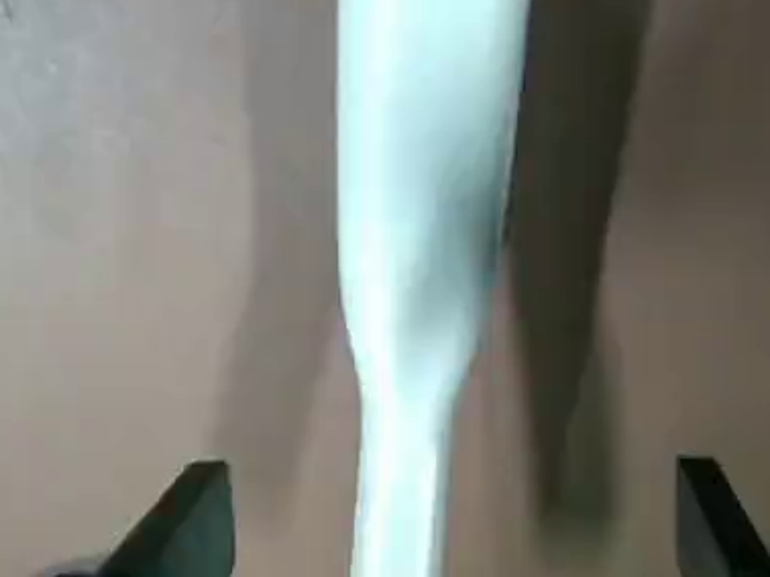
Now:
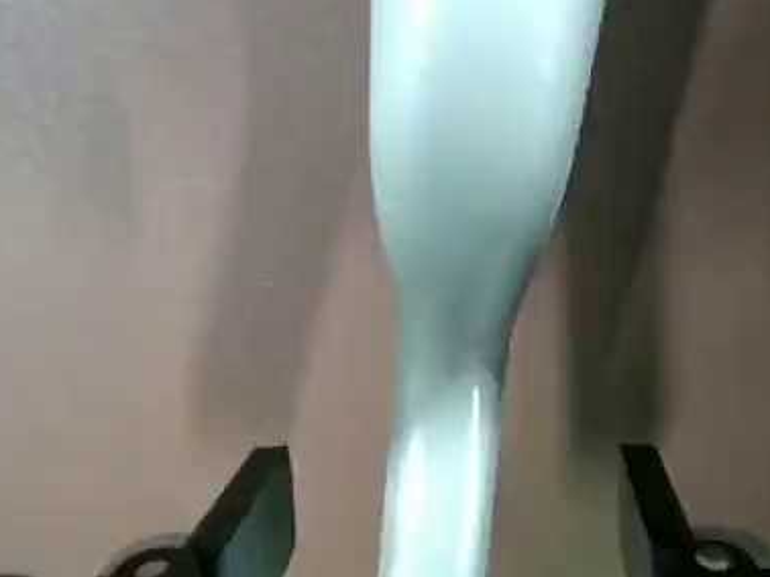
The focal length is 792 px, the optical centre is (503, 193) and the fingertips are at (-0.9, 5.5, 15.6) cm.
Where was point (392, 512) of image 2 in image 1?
[356, 564]
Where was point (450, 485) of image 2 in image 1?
[407, 515]
